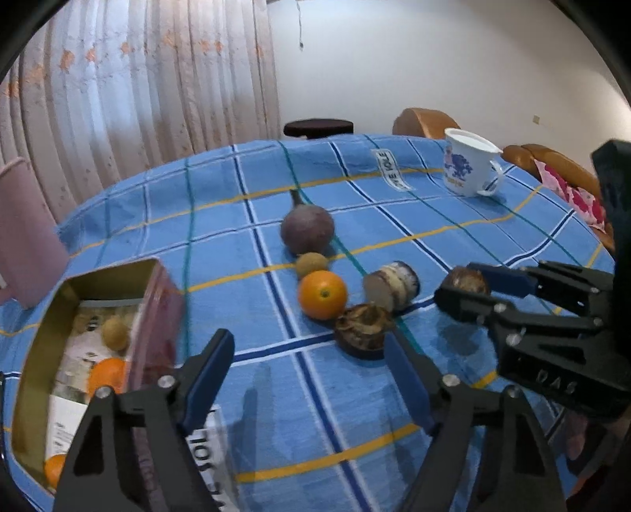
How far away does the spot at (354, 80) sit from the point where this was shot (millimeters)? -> I'd estimate 1769 mm.
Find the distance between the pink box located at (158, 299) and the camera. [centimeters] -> 14.2 cm.
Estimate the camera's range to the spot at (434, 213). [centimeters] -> 27.5 cm or so.
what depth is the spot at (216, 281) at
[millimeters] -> That's 204 mm.
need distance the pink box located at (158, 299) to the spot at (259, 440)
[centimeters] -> Approximately 11.1 cm.
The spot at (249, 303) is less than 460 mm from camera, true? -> yes
